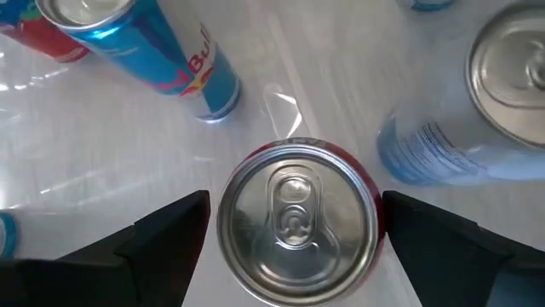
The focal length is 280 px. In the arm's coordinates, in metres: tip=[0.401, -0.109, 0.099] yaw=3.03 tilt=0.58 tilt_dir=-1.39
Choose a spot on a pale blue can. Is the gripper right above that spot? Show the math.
Pale blue can: at (477, 101)
Where the gripper would land: (299, 204)
Offset right in the image ≈ 0.063 m
Offset up in the image ≈ 0.033 m
Image right, in the arm's axes = (cos(yaw), sin(yaw)) = (cos(3.03), sin(3.03)) = (-0.994, 0.111)
Image up, in the arm's axes = (-sin(yaw), cos(yaw)) = (-0.111, -0.994)
Move = offset right * image right + offset up * image up = 0.063 * (-0.994, 0.111) + 0.033 * (-0.111, -0.994) = (-0.066, -0.026) m
Goal = tip + move = (0.401, -0.109) + (-0.066, -0.026) = (0.335, -0.135) m
Distance to move = sqrt((-0.066)^2 + (-0.026)^2) = 0.071 m
Lined up (within 0.02 m)? 0.071 >= 0.02, so no
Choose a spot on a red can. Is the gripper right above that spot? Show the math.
Red can: at (298, 223)
Where the gripper would land: (299, 204)
Offset right in the image ≈ 0.002 m
Offset up in the image ≈ -0.007 m
Image right, in the arm's axes = (cos(yaw), sin(yaw)) = (cos(3.03), sin(3.03)) = (-0.994, 0.111)
Image up, in the arm's axes = (-sin(yaw), cos(yaw)) = (-0.111, -0.994)
Move = offset right * image right + offset up * image up = 0.002 * (-0.994, 0.111) + (-0.007) * (-0.111, -0.994) = (-0.001, 0.007) m
Goal = tip + move = (0.401, -0.109) + (-0.001, 0.007) = (0.400, -0.102) m
Distance to move = sqrt((-0.001)^2 + 0.007^2) = 0.007 m
Lined up (within 0.02 m)? 0.007 < 0.02, so yes
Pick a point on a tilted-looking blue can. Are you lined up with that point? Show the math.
Tilted-looking blue can: at (163, 47)
Where the gripper would land: (299, 204)
Offset right in the image ≈ -0.061 m
Offset up in the image ≈ 0.073 m
Image right, in the arm's axes = (cos(yaw), sin(yaw)) = (cos(3.03), sin(3.03)) = (-0.994, 0.111)
Image up, in the arm's axes = (-sin(yaw), cos(yaw)) = (-0.111, -0.994)
Move = offset right * image right + offset up * image up = -0.061 * (-0.994, 0.111) + 0.073 * (-0.111, -0.994) = (0.053, -0.079) m
Goal = tip + move = (0.401, -0.109) + (0.053, -0.079) = (0.454, -0.188) m
Distance to move = sqrt(0.053^2 + (-0.079)^2) = 0.095 m
Lined up (within 0.02 m)? 0.095 >= 0.02, so no
